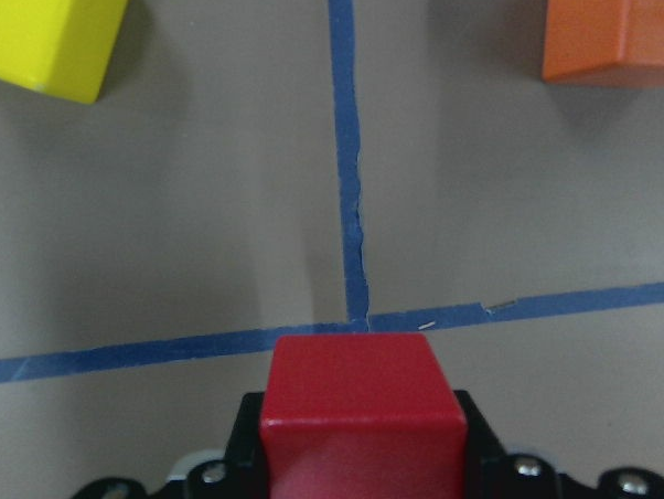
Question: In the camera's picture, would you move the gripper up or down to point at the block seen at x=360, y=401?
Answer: Needs to go up.

